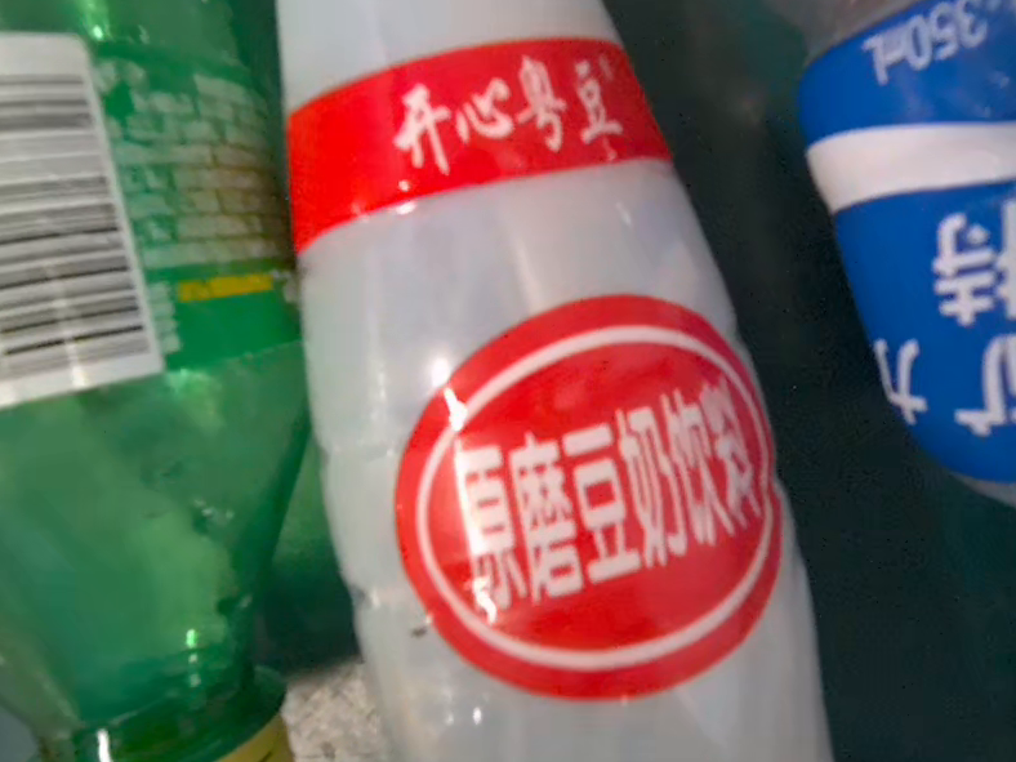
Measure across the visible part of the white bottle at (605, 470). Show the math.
Physical size ≈ 4.7 cm
Opposite edges: (332, 535), (769, 432)
Size in the image = √((769 - 332)² + (535 - 432)²) = 449 px
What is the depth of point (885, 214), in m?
0.089
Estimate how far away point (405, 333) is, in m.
0.084
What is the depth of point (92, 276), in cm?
8.3
